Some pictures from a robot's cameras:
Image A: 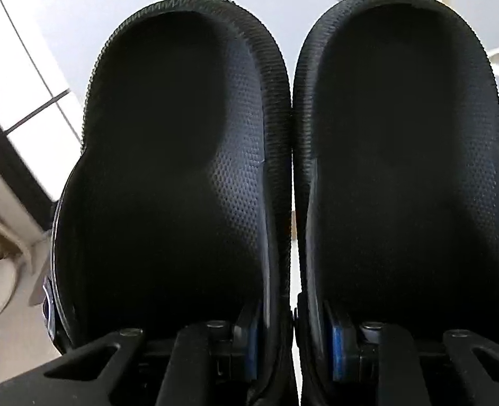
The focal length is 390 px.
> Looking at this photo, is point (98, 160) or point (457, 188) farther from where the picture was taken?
point (98, 160)
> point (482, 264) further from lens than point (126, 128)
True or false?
False
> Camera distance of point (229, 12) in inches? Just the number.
5.1
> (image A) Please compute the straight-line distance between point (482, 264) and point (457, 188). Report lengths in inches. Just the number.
1.1
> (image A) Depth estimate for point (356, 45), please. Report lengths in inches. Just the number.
4.9
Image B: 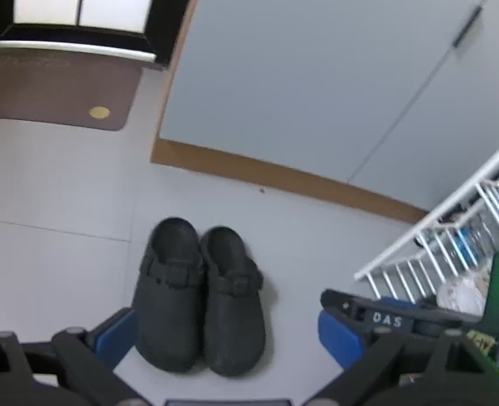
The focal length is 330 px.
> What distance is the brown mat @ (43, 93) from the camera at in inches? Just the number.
30.5
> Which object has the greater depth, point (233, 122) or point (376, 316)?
point (233, 122)
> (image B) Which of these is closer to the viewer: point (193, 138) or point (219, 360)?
point (219, 360)
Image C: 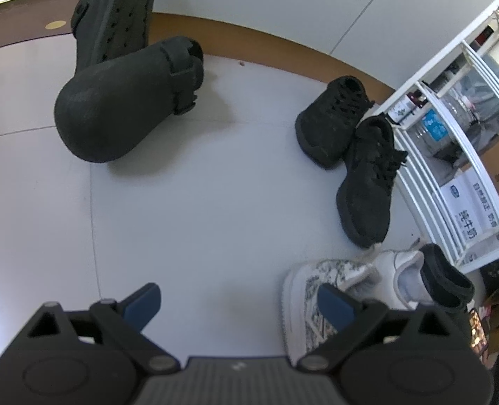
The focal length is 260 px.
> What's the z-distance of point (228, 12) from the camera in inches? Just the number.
16.3
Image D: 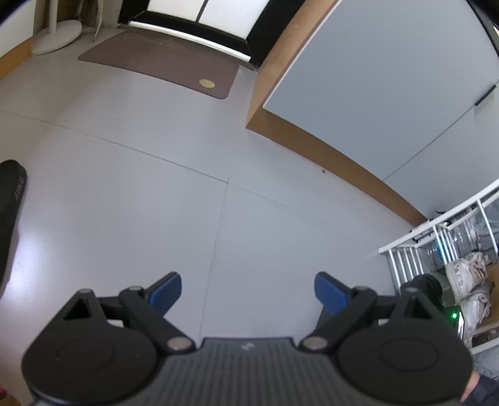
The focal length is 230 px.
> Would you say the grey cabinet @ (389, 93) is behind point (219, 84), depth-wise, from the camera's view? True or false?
False
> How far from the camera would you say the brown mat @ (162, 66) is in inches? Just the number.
24.9
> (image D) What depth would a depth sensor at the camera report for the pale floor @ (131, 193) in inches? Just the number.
15.7
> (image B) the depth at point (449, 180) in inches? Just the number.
33.7
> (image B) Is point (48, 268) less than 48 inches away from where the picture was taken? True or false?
True
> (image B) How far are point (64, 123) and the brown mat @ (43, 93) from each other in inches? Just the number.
6.8
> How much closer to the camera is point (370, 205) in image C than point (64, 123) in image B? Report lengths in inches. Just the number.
13.9
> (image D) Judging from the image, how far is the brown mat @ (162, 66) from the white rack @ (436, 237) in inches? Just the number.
41.0
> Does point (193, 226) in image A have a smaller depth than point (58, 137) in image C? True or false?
True
